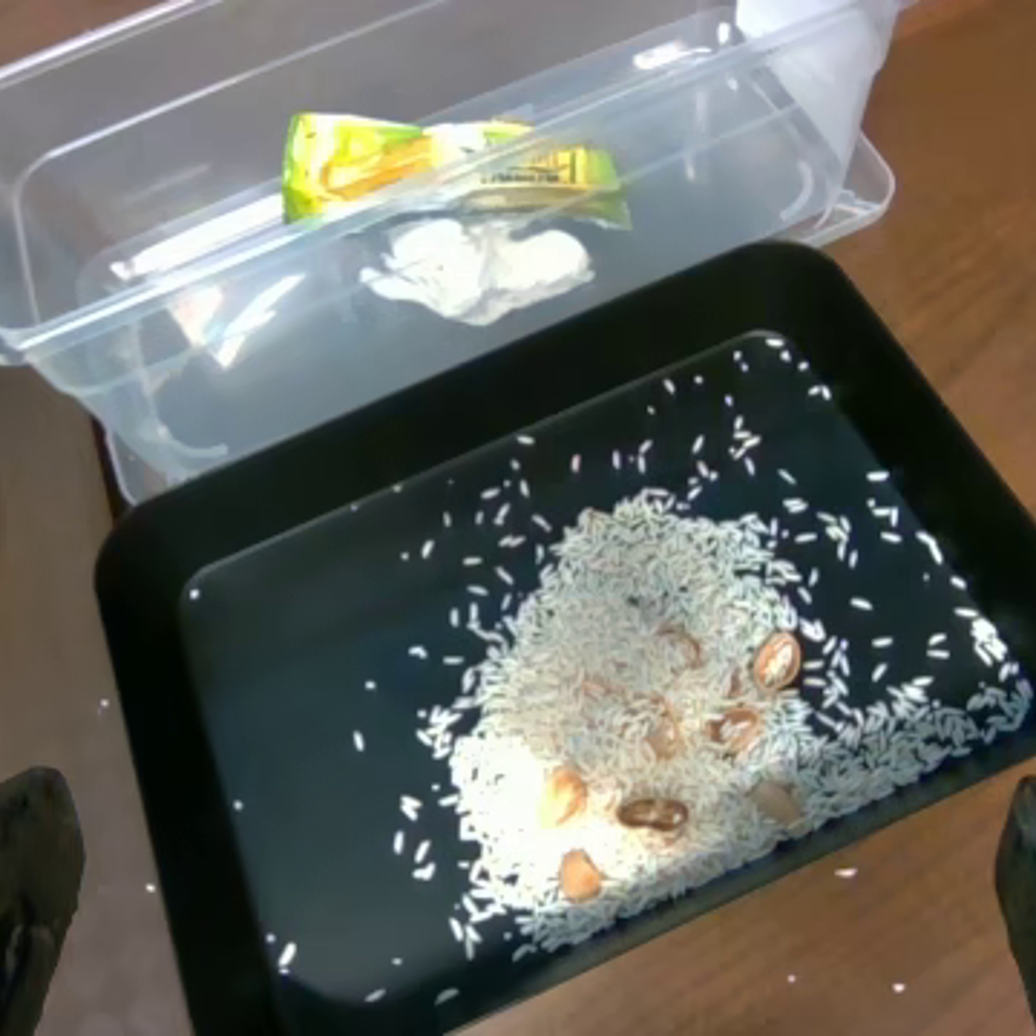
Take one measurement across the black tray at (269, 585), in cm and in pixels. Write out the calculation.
Real size ≈ 27.2 cm
Edge pixels: (149, 830), (989, 467)
Size in the image = sqrt((989 - 149)^2 + (830 - 467)^2) = 915 px
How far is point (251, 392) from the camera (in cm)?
33.3
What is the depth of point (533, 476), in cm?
33.5
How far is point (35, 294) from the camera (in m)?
0.30
